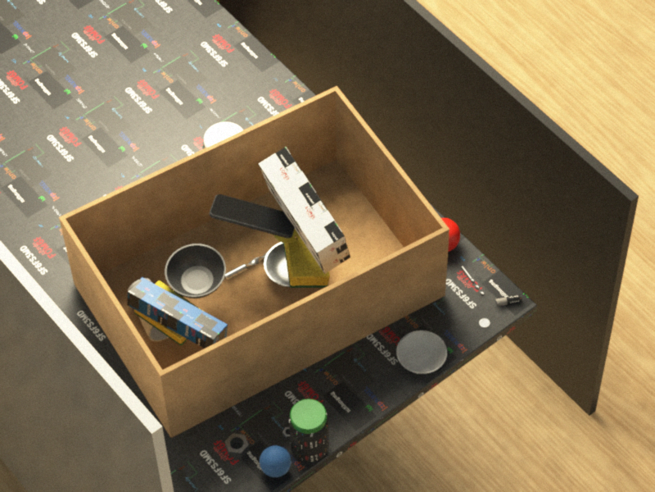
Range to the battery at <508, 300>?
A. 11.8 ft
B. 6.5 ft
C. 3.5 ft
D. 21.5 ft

A

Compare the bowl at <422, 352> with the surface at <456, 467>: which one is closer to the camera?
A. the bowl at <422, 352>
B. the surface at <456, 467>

A

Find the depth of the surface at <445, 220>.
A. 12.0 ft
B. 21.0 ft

A

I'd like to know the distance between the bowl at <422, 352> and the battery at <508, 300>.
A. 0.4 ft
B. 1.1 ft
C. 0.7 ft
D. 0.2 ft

C

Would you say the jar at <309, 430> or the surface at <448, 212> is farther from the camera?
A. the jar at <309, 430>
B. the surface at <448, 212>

B

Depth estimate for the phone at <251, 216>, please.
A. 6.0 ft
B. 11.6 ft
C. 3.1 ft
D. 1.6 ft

B

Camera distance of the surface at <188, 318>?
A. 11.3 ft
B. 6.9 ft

A

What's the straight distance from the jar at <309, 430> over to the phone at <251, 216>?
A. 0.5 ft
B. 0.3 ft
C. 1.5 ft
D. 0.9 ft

C

